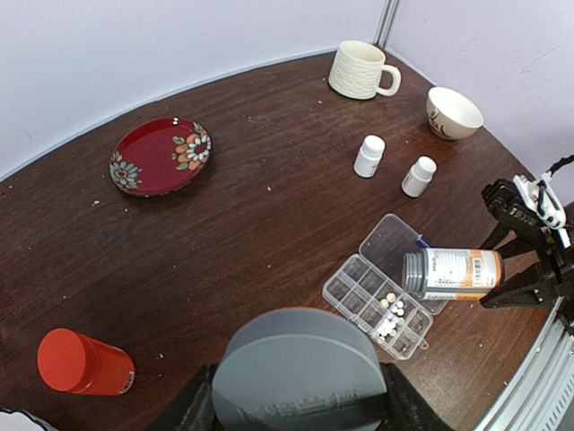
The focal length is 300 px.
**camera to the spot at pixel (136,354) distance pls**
approx. 0.278 metres

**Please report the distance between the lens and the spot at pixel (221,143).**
approx. 0.445 metres

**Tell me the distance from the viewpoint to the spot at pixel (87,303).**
approx. 0.296 metres

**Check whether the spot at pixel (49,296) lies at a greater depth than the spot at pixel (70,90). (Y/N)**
N

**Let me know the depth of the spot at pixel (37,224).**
approx. 0.337 metres

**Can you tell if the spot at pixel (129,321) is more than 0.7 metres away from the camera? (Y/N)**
N

